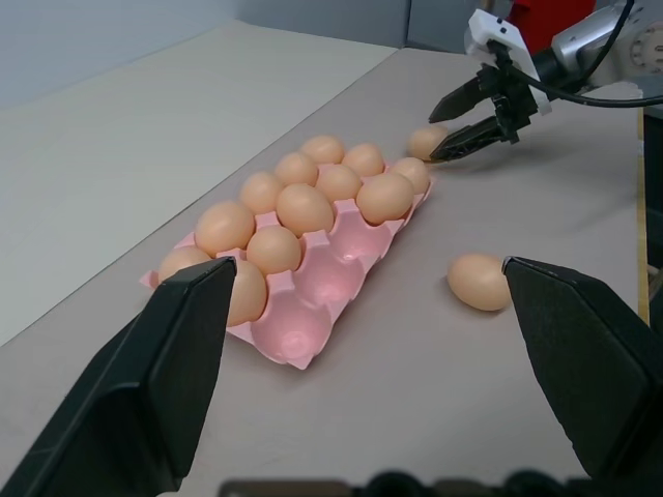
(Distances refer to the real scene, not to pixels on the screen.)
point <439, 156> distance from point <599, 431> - 371 mm.
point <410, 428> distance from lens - 226 mm.
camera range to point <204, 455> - 217 mm.
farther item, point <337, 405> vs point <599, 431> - Point <337, 405>.
